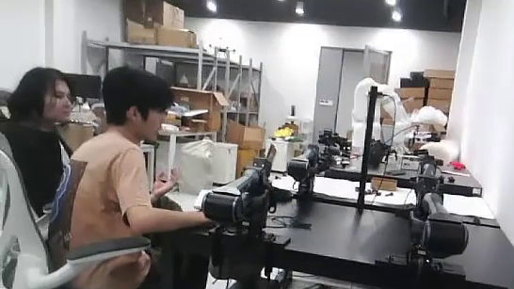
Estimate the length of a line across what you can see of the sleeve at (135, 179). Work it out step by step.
Real size ≈ 10.4 cm
Endpoints: (114, 183), (147, 178)
Size in the image = sqrt((147 - 114)^2 + (183 - 178)^2) = 33 px
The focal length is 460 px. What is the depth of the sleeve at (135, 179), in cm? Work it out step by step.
Depth = focal length * real size / size in the image = 460 * 10.4 / 33 = 145.0 cm
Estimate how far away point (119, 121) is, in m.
1.59
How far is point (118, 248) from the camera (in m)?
1.51
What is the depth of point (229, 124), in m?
6.00
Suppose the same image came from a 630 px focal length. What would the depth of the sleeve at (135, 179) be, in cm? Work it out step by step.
Depth = focal length * real size / size in the image = 630 * 10.4 / 33 = 198.5 cm
